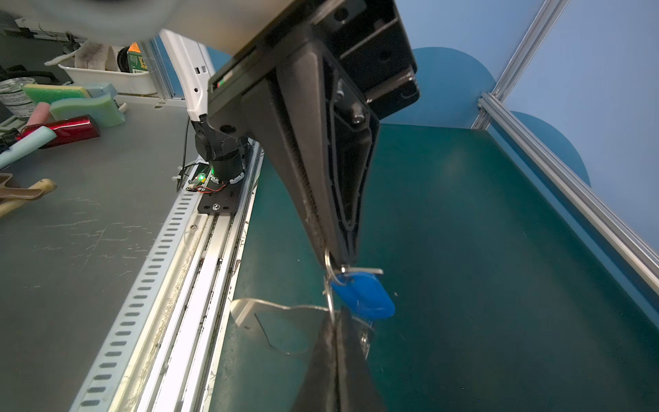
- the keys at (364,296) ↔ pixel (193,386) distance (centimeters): 31.7
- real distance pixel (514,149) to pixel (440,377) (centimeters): 63.4
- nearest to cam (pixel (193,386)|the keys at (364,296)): keys at (364,296)
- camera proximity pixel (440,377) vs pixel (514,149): pixel (440,377)
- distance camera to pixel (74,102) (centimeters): 52.1
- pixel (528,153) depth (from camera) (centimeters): 59.2
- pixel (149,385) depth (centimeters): 27.9
